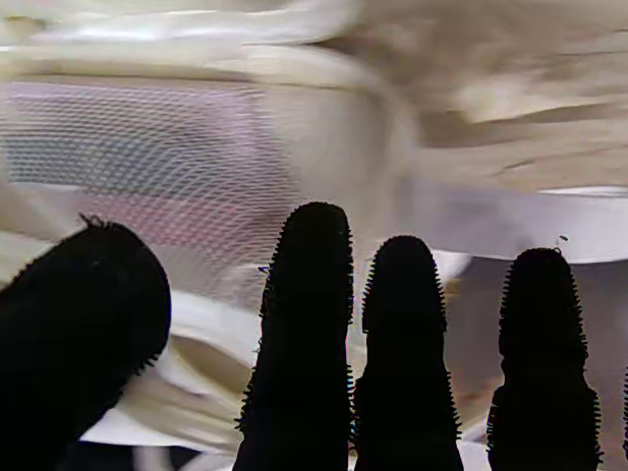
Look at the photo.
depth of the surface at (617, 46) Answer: The range from the camera to the surface at (617, 46) is 170 millimeters.
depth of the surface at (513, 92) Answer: The range from the camera to the surface at (513, 92) is 227 millimeters.
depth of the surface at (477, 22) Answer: The range from the camera to the surface at (477, 22) is 175 millimeters.
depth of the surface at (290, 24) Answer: The range from the camera to the surface at (290, 24) is 206 millimeters.
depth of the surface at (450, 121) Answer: The range from the camera to the surface at (450, 121) is 284 millimeters.
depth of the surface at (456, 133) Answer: The range from the camera to the surface at (456, 133) is 303 millimeters.
